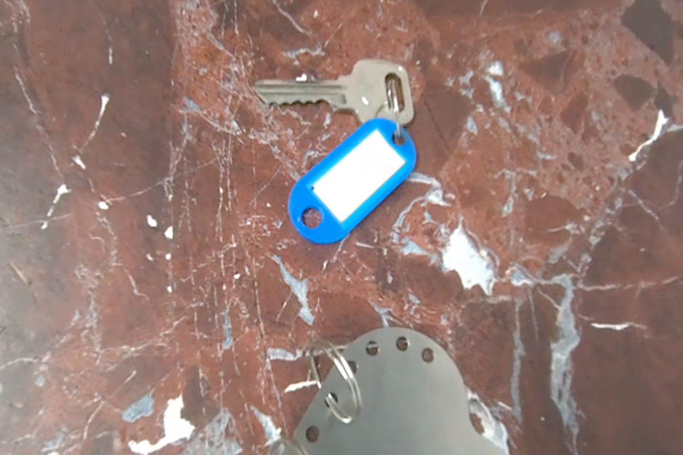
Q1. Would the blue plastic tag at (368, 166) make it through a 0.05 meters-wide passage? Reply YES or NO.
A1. YES

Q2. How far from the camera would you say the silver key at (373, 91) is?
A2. The depth is 16.7 centimeters.

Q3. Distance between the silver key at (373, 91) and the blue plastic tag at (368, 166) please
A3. Around 2.7 centimeters.

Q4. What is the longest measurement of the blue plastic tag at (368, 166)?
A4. Roughly 4.8 centimeters.

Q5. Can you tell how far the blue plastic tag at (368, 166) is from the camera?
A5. It's roughly 15.9 centimeters from the lens.

